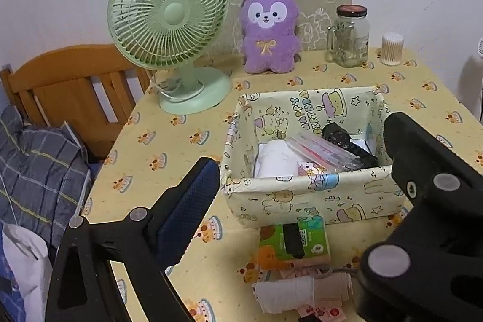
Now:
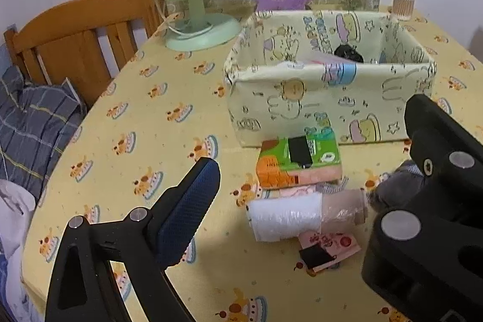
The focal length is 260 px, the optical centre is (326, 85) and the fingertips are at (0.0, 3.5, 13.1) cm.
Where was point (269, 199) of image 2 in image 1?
[270, 280]
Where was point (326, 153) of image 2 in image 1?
[316, 245]
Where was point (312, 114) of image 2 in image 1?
[303, 209]
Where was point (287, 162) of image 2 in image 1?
[283, 253]
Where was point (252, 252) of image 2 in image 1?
[261, 320]
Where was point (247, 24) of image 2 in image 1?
[236, 111]
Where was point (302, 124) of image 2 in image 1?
[294, 215]
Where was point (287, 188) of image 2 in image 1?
[285, 269]
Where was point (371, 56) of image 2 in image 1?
[358, 127]
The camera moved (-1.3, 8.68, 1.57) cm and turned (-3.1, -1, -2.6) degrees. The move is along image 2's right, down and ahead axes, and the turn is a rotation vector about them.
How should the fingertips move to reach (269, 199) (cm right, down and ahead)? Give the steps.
In image 1: (270, 280)
Lens distortion: too large to triangulate
Depth by eye ≈ 18.7 cm
Right of the camera ≈ -4.5 cm
Down from the camera ≈ 8.9 cm
Offset = (right, down, depth) - fingertips = (-4.5, 8.9, 18.7) - (0.0, 3.5, 13.1) = (-4.5, 5.4, 5.6) cm
Between the fingers? no
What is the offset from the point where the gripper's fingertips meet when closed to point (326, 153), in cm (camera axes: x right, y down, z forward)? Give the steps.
In image 1: (316, 245)
Lens distortion: too large to triangulate
Depth by eye ≈ 21.3 cm
Right of the camera = (x - centre x) · depth / focal length = (326 - 326) · 21.3 / 260 = 0.0 cm
Down from the camera = (y - centre y) · depth / focal length = (153 - 85) · 21.3 / 260 = 5.6 cm
Offset = (right, down, depth) - fingertips = (0.0, 5.6, 21.3) - (0.0, 3.5, 13.1) = (0.0, 2.1, 8.2) cm
Between the fingers? no
